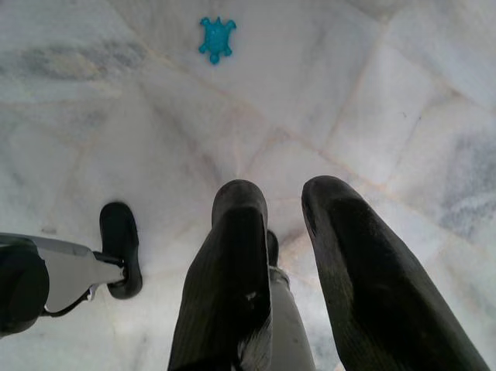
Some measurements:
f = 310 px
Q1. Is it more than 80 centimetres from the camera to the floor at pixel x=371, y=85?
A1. no

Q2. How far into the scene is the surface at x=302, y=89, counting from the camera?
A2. Looking through the camera, the surface at x=302, y=89 is about 62.8 centimetres away.

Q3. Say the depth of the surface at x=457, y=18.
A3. The surface at x=457, y=18 lies at roughly 62.8 centimetres from the camera.

